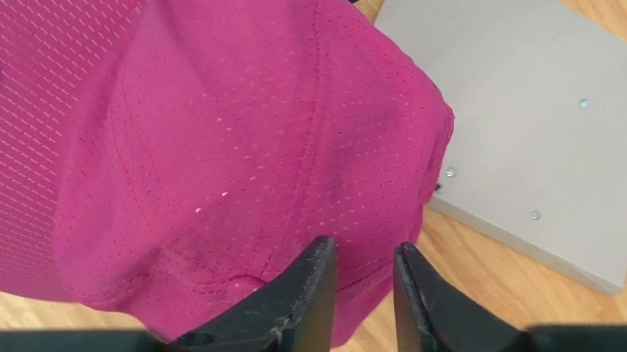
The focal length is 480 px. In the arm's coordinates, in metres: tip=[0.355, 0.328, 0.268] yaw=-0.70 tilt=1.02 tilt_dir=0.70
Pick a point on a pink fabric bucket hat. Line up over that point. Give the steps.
Pink fabric bucket hat: pixel (206, 127)
Where the gripper would land: (352, 246)
Error right in the picture: about -0.048 m
Error up in the picture: about 0.039 m
Picture right, in the arm's axes = (cos(yaw), sin(yaw)) = (cos(-0.70), sin(-0.70)) = (0.765, -0.644)
Picture up, in the arm's axes = (-sin(yaw), cos(yaw)) = (0.644, 0.765)
Move = error right * picture right + error up * picture up = -0.048 * (0.765, -0.644) + 0.039 * (0.644, 0.765) = (-0.012, 0.061) m
Goal = tip + move = (0.355, 0.328) + (-0.012, 0.061) = (0.343, 0.389) m
Length of the move = sqrt((-0.012)^2 + 0.061^2) = 0.062 m
Already lined up (within 0.02 m)? 0.062 >= 0.02, so no
